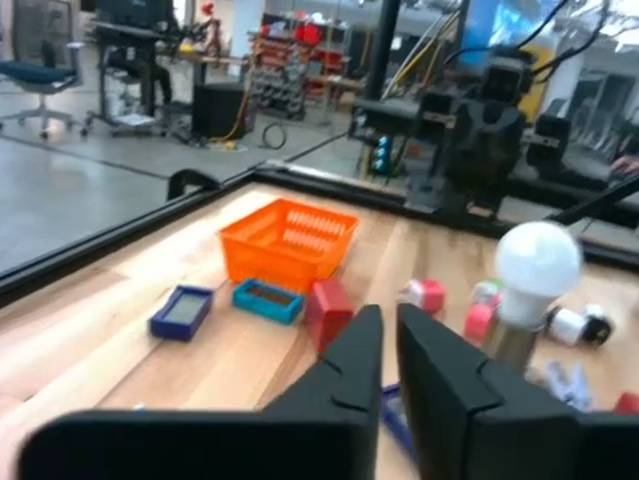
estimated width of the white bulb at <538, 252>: 5.4 cm.
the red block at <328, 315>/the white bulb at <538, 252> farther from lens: The red block.
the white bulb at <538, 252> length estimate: 7.9 cm.
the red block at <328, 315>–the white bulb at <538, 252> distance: 16.8 cm.
